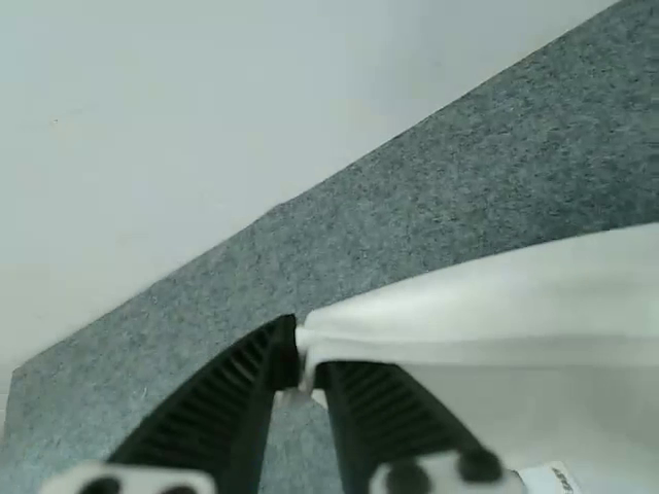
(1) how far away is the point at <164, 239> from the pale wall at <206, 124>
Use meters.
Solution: 0.137m
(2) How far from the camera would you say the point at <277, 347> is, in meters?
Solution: 0.116m
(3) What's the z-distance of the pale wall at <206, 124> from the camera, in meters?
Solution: 0.376m
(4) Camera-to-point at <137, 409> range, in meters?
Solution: 0.427m
